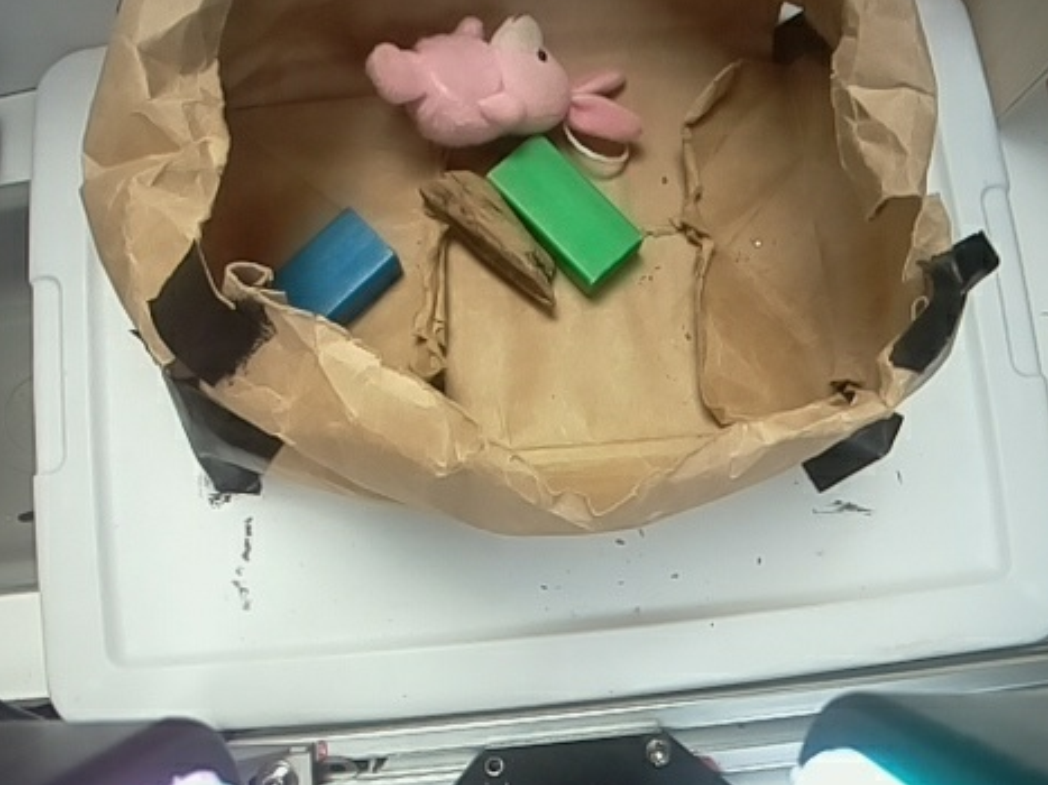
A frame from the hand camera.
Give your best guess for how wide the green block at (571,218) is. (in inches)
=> about 1.3 in
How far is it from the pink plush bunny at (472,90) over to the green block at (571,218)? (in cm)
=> about 6.2 cm
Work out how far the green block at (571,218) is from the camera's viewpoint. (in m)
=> about 0.300 m
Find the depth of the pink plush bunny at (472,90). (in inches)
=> about 10.9 in
